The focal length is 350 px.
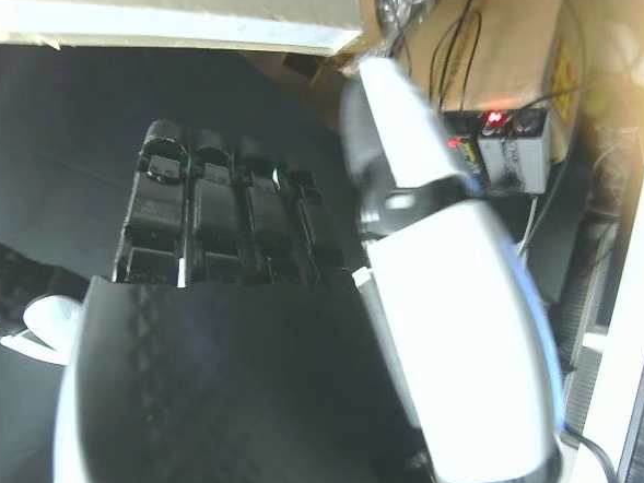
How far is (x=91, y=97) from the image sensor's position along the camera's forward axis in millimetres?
499

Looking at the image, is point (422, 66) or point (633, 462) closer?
point (633, 462)

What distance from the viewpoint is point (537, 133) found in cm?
48.5

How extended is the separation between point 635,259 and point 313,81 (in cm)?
107.1

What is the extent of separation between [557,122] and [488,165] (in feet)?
0.393

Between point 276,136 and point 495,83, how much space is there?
387 mm

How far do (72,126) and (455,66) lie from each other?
58.7cm

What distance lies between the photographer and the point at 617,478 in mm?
363

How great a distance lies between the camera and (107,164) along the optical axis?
518 millimetres

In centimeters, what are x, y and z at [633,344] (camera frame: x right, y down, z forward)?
(41.4, 13.5, 41.7)

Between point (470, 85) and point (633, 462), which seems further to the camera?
point (470, 85)

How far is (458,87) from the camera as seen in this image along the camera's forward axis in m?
0.565

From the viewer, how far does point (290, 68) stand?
4.036ft

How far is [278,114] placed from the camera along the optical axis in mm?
693

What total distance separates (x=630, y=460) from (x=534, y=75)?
51.7 cm

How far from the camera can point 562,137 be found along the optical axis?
550mm

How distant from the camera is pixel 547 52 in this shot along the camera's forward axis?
1.561 feet

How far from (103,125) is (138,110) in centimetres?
5.5

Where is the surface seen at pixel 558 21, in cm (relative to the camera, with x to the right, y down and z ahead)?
(33.6, -31.5, 48.1)

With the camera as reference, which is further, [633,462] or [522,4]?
[522,4]

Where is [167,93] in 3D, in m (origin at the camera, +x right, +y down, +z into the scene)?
(-0.243, -0.234, 0.565)
